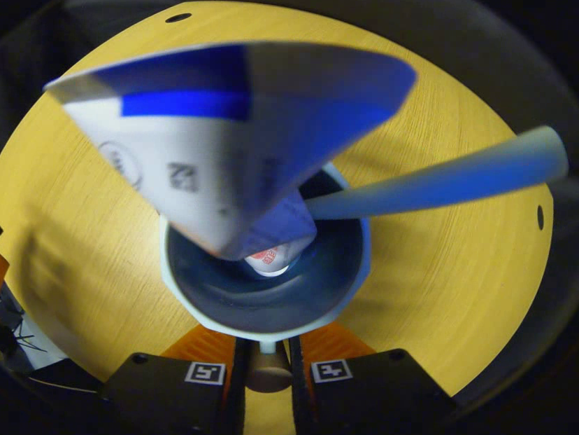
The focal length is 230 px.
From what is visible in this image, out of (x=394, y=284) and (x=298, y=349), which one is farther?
(x=394, y=284)

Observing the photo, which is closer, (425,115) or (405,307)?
(405,307)

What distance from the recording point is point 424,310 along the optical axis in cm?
17.9

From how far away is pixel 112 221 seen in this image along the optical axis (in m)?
0.16

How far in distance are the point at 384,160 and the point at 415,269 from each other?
0.390ft

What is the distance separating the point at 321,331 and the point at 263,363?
0.04 metres

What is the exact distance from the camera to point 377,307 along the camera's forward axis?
0.17 metres

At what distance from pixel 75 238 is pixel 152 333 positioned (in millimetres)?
134

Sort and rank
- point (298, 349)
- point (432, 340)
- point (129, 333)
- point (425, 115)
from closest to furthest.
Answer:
point (298, 349) < point (129, 333) < point (432, 340) < point (425, 115)

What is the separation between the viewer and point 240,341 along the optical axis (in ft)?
0.29

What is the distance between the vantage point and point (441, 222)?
7.58 inches

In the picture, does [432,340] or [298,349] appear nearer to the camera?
[298,349]

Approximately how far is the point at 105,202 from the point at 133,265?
0.07 meters

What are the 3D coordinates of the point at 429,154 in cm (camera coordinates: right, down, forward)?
(15.4, -7.5, 20.2)

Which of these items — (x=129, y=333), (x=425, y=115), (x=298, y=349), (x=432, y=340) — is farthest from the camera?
(x=425, y=115)

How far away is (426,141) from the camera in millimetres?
205

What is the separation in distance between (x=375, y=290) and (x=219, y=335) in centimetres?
13.8

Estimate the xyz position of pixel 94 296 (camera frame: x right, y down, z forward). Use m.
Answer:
(-0.189, 0.093, 0.145)

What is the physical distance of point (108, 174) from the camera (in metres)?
0.16

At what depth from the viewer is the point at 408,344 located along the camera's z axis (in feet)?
0.56

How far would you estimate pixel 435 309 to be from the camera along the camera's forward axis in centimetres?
17.9

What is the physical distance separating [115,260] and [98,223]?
45 millimetres

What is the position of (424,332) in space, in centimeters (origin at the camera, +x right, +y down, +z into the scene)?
(14.5, 13.5, 17.4)
